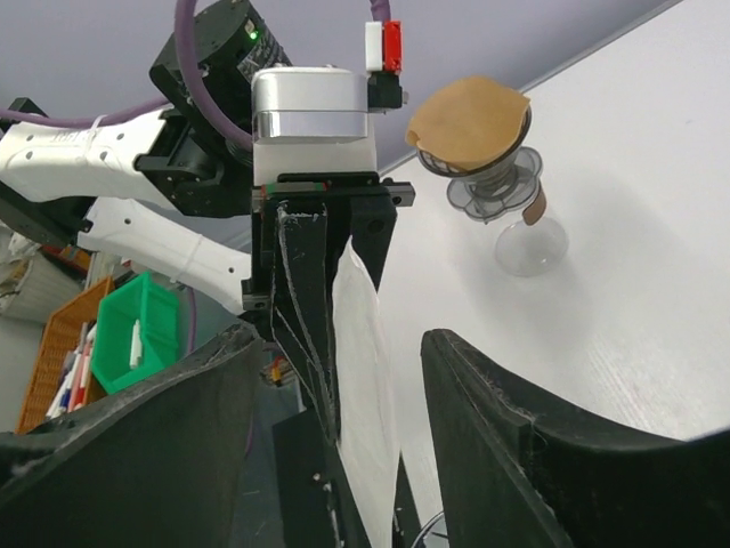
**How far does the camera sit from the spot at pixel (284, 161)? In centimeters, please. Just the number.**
22.6

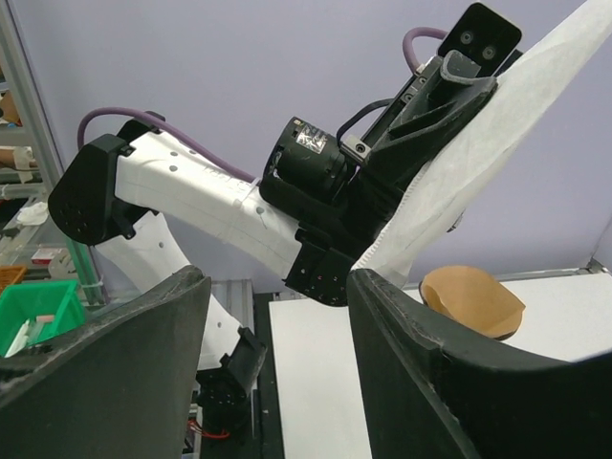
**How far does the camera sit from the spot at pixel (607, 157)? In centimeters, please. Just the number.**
79.9

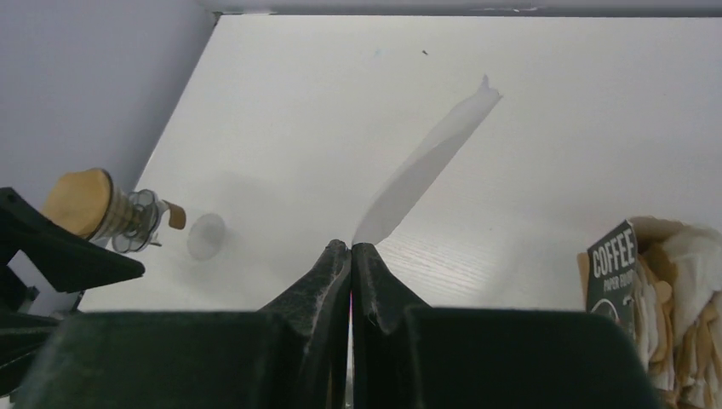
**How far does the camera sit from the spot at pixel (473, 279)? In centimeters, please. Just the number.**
44.8

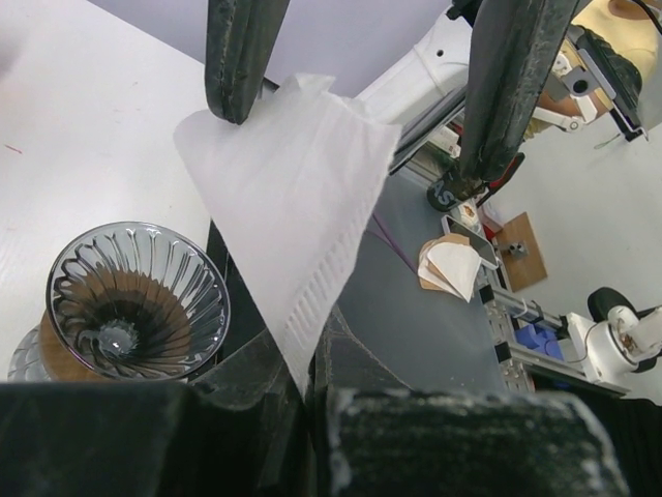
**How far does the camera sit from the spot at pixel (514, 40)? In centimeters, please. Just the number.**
9.2

